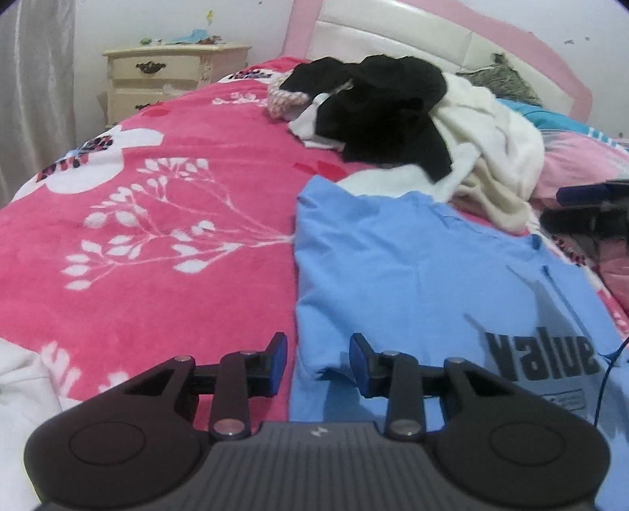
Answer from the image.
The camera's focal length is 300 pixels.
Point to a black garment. column 391, row 108
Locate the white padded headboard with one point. column 395, row 31
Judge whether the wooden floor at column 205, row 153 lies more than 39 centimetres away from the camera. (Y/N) Can't see any wooden floor.
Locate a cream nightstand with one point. column 170, row 76
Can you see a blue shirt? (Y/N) Y.
